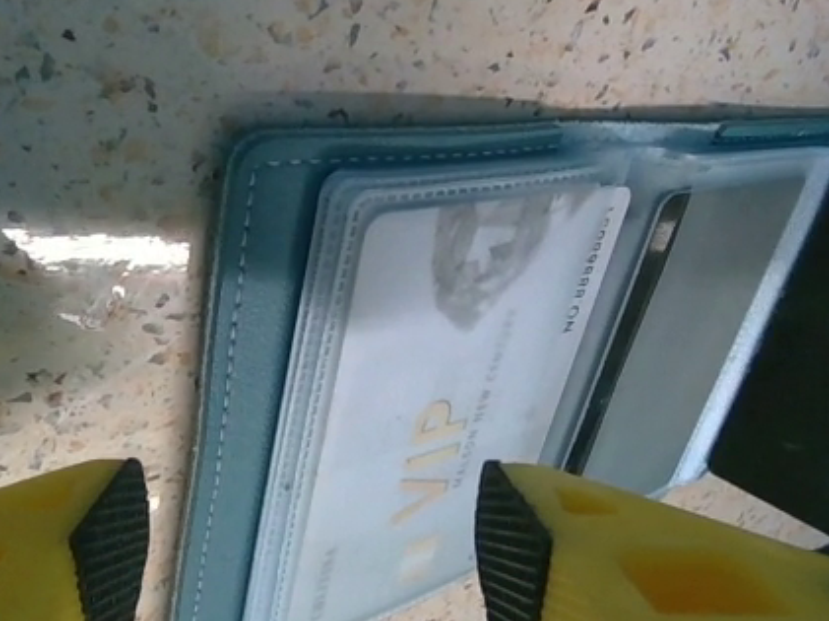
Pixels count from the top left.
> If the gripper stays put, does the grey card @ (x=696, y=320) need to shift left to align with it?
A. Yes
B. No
A
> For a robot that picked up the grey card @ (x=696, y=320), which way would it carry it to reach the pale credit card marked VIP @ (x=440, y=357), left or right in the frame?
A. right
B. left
B
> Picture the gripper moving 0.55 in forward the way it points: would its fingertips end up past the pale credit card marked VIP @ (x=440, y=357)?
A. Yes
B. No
B
